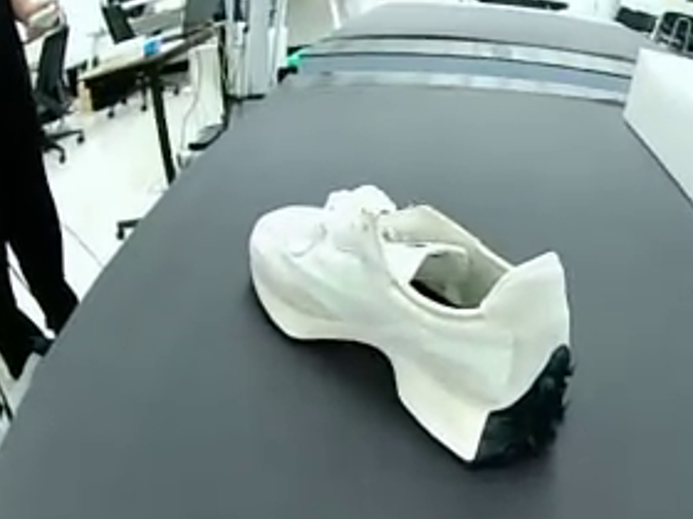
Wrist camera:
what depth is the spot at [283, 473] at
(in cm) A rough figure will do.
Roughly 30cm
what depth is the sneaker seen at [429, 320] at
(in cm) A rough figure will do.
Roughly 27cm
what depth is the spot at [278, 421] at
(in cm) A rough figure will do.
Roughly 33cm
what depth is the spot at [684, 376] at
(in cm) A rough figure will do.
Roughly 32cm
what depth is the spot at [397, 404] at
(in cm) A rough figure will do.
Roughly 33cm
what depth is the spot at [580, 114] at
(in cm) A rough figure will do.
Roughly 83cm
